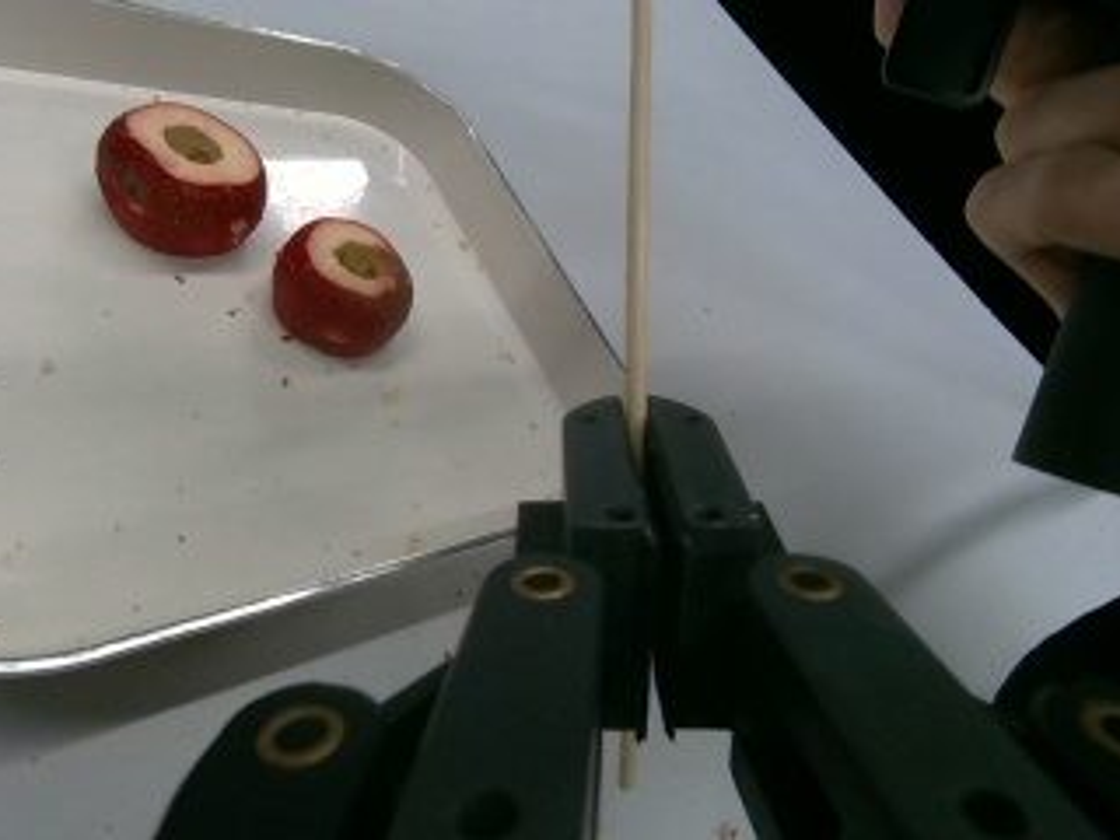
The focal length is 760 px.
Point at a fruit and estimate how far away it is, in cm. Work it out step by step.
Position in the image: (180, 166)
Opposite edges: (180, 106), (180, 253)
Apparent span = 253 - 106 = 147 px
Actual span: about 3.1 cm
Depth = focal length * actual span / apparent span = 760 * 3.1 / 147 = 16.0 cm
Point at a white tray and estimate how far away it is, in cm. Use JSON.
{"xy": [134, 474], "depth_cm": 12.8}
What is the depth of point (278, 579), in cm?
13.1
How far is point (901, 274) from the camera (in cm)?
38.0
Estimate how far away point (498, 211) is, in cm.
20.8
